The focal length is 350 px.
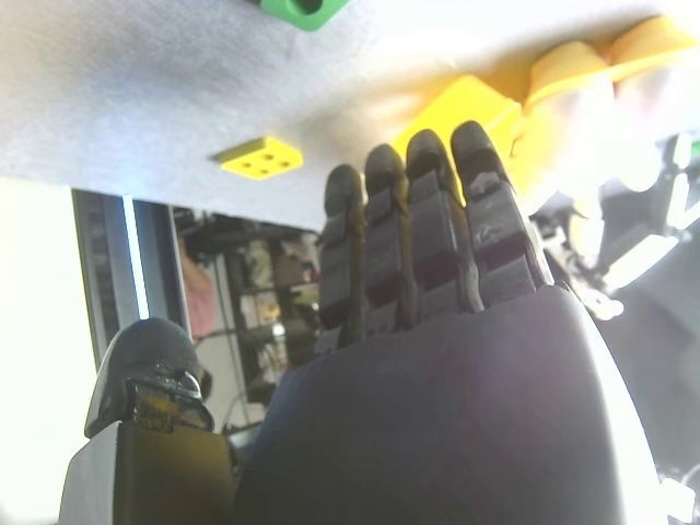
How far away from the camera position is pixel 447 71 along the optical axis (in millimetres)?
192

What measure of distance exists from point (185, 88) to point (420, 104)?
0.443ft

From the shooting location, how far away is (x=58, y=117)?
0.561 ft

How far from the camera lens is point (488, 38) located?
0.171 metres

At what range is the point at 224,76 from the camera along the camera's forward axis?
16.7cm

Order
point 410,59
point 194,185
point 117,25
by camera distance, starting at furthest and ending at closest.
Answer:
point 194,185, point 410,59, point 117,25

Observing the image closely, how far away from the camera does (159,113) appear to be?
0.602 feet

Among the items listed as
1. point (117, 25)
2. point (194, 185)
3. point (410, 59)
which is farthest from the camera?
point (194, 185)

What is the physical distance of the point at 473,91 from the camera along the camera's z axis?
193mm

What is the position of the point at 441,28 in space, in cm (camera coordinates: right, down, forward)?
(3.2, -11.2, 16.0)

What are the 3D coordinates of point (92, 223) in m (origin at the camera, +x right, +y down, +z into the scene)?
(-0.356, -0.052, 0.423)

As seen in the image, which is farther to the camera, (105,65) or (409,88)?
(409,88)

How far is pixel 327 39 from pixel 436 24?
51 mm

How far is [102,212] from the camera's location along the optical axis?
16.60 inches

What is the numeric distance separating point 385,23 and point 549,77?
9.7 cm

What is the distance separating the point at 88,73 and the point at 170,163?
0.295 feet

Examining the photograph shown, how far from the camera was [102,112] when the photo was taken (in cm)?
17.4

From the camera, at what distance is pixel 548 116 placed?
0.628 ft

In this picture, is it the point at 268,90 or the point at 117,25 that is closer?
the point at 117,25

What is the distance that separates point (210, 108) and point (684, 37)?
24.7cm

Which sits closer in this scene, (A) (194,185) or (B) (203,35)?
(B) (203,35)

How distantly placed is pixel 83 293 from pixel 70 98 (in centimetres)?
35.6

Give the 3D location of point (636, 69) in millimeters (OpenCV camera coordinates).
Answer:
(135, -100, 169)
